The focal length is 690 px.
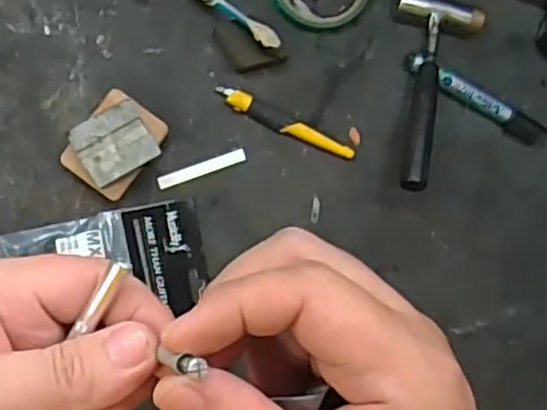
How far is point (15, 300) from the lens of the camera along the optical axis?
0.233 metres

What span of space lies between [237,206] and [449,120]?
21.1cm

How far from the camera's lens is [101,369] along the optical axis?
22.6cm

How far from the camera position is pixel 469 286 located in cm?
64.6

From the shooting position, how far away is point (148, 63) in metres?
0.606

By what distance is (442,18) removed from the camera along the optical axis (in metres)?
0.641

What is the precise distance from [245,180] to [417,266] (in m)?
0.178

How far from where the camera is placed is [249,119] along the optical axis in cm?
61.5

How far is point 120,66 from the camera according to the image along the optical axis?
0.602 metres

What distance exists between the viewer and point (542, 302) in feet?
2.169

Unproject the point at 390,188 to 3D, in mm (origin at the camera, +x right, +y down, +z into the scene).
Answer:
(103, -14, 640)

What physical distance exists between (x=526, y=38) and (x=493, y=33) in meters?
0.032

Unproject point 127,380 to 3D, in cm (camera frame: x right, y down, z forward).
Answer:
(-5.1, 6.1, 22.9)

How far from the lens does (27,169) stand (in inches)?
22.63

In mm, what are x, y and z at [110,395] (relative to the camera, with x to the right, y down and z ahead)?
(-56, 66, 227)

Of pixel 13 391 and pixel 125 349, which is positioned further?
pixel 125 349

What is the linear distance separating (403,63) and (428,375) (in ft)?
1.539

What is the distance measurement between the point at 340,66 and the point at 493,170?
170 mm

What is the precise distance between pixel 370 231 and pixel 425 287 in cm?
7.4
